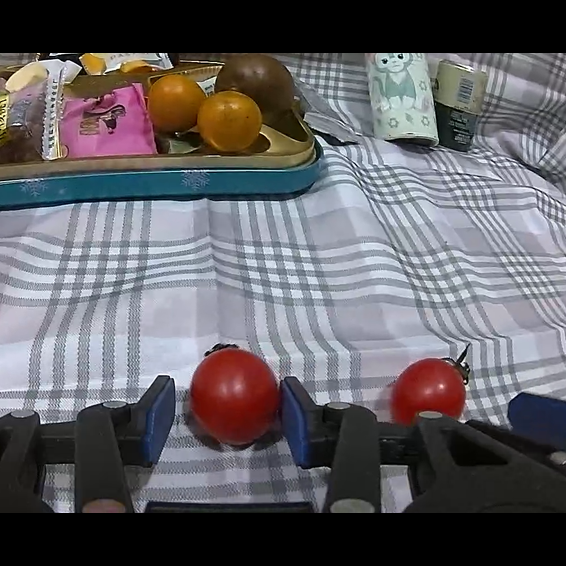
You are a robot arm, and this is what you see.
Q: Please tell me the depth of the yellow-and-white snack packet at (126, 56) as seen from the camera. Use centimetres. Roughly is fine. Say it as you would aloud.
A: Thirty-one centimetres
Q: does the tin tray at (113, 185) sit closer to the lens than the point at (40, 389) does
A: No
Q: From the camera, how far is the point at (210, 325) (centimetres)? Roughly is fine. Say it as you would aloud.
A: Eighteen centimetres
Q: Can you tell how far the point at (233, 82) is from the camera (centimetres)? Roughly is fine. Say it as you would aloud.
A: Twenty-seven centimetres
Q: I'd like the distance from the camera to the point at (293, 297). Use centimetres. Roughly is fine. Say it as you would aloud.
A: Twenty-one centimetres
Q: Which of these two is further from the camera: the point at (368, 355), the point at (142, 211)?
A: The point at (142, 211)
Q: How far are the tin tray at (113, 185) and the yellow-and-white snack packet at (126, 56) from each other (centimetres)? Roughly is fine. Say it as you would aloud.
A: Seventeen centimetres
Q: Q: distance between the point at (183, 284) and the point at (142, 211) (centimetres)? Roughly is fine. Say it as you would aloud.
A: Seven centimetres
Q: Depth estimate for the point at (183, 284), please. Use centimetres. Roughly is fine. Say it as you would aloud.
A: Twenty centimetres
